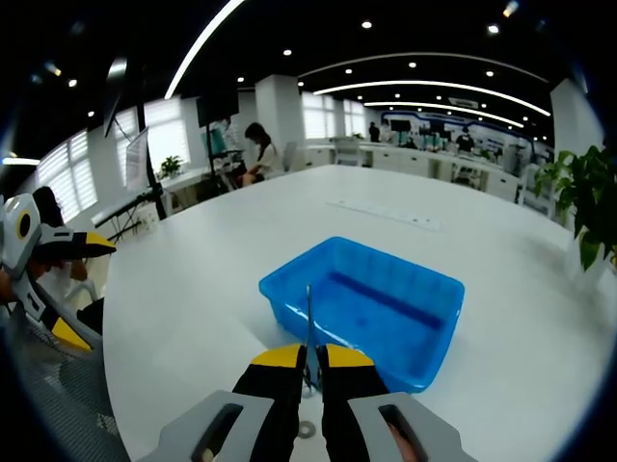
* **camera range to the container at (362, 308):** 21.3 centimeters
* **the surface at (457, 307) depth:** 13.3 centimeters
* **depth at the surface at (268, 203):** 56.9 centimeters
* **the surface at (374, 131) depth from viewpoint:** 472.1 centimeters
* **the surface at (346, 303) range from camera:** 22.2 centimeters
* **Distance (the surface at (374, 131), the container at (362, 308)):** 578.0 centimeters
